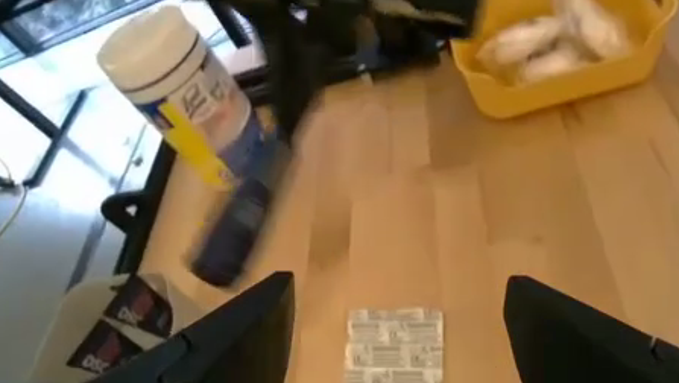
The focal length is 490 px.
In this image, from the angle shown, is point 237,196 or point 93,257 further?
point 93,257

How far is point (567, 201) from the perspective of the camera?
0.448 metres

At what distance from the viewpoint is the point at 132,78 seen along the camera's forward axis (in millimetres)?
513

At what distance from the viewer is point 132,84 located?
51.8 cm

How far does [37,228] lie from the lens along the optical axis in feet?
7.727

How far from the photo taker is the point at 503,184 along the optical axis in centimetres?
48.8

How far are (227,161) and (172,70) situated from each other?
0.426ft

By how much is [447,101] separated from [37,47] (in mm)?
4100

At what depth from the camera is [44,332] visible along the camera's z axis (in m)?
1.868

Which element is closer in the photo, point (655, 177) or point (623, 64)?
point (655, 177)

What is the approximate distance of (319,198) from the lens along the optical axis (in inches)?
22.72

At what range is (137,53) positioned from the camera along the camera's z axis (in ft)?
1.654

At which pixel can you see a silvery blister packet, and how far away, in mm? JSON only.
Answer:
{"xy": [394, 359], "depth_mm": 422}

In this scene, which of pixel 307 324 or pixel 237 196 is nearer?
pixel 237 196

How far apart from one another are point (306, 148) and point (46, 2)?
1701 mm

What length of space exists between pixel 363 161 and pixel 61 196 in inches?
91.69

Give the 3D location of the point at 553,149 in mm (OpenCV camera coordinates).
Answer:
(216, -42, 490)

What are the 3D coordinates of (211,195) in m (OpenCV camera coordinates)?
(-0.169, 0.006, 0.659)
